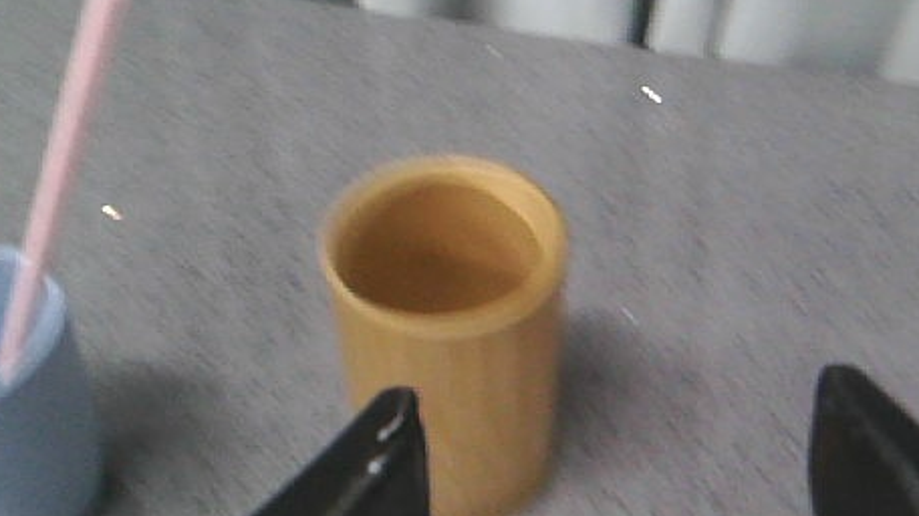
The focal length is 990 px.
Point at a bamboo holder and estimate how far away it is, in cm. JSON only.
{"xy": [452, 335], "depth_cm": 29.8}
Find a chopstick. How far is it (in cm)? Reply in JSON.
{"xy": [63, 152], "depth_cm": 30.5}
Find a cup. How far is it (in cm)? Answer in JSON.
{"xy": [23, 416], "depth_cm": 31.3}
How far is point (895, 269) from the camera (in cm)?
51.3
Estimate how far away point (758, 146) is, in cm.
58.1
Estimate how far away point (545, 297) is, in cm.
31.7
